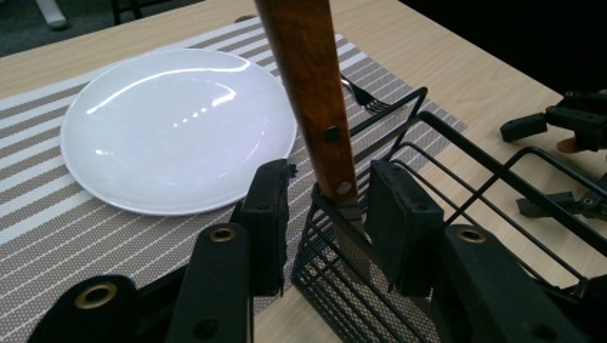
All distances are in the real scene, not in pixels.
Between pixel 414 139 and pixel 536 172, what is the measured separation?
0.13 meters

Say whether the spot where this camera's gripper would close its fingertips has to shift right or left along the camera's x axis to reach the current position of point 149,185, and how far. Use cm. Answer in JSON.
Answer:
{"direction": "left", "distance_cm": 13.4}

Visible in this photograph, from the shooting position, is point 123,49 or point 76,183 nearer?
point 76,183

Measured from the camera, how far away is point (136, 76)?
311 millimetres

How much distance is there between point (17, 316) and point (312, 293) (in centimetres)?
18.7

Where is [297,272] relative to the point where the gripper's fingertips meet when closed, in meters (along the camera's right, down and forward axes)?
(-0.014, 0.062, 0.100)

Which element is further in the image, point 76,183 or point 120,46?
point 120,46

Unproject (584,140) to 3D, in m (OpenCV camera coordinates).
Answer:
(0.269, -0.030, 0.295)

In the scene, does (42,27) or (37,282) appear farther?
(42,27)

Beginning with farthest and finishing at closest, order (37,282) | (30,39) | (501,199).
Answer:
(30,39)
(501,199)
(37,282)

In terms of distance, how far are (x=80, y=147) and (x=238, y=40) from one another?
0.22 metres

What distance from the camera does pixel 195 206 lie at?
0.766 feet

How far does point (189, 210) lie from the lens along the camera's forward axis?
0.23 meters

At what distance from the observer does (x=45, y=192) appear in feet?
0.80

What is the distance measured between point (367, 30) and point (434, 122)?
33.1 cm

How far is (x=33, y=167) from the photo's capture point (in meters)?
0.25

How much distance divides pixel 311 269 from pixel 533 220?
21.5 centimetres

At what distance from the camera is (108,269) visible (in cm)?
21.6

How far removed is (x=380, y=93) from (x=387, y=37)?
0.12 metres

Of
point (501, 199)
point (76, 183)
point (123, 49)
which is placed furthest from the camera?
point (123, 49)

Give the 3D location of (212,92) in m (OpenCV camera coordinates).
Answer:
(-0.094, -0.082, 0.320)

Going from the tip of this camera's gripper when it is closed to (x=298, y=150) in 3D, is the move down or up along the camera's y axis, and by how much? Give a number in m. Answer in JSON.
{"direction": "up", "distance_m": 0.027}

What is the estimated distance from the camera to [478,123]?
351mm

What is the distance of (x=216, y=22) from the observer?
404 millimetres

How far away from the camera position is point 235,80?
1.076ft

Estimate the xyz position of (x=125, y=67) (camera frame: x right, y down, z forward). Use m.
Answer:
(-0.178, -0.104, 0.309)

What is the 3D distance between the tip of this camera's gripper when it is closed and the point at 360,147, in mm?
202
